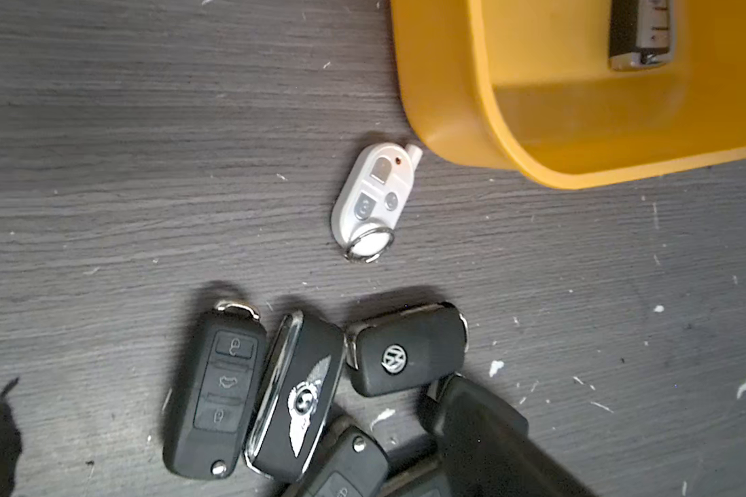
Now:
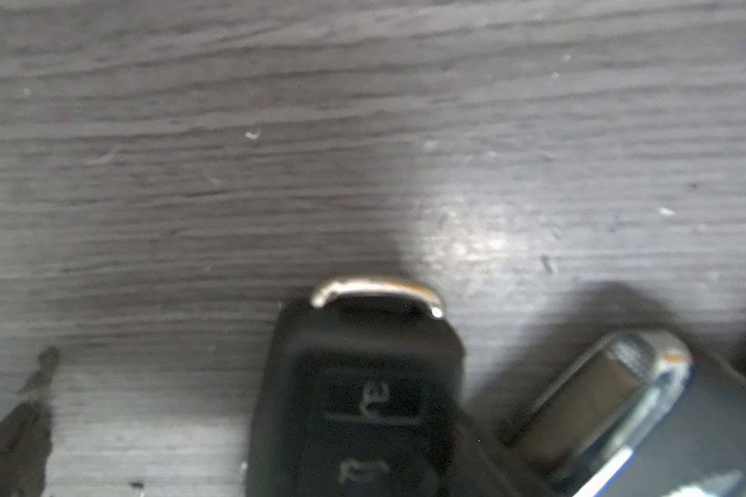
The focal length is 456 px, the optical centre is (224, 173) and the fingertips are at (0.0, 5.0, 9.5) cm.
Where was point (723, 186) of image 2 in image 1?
[320, 272]
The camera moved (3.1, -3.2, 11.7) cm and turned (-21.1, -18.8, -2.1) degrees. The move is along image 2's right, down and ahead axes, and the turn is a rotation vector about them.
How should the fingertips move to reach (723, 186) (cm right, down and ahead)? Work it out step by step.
Match in image 1: (320, 272)
Lens distortion: small
Without the rotation = (320, 272) rotated by (21.1, 18.8, 2.1) degrees = (492, 109)
Disparity in x = 492 - 723 = -231 px
Pixels from centre = 492 - 224 = 268 px
Depth = (focal length * move right - pixels from centre * move ahead) / disparity = (456 * 3.1 - 268 * 11.7) / (-231) = (1413.6 - 3135.6) / (-231) = -1722 / (-231) = 7.5 cm
Right of the camera = (x - centre x) * depth / focal length = (723 - 224) * 7.5 / 456 = 8.2 cm
Down from the camera = (y - centre y) * depth / focal length = (186 - 173) * 7.5 / 456 = 0.2 cm
Offset = (right, down, depth) - fingertips = (8.2, 0.2, 7.5) - (0.0, 5.0, 9.5) = (8.2, -4.8, -2.0) cm
Between the fingers? no
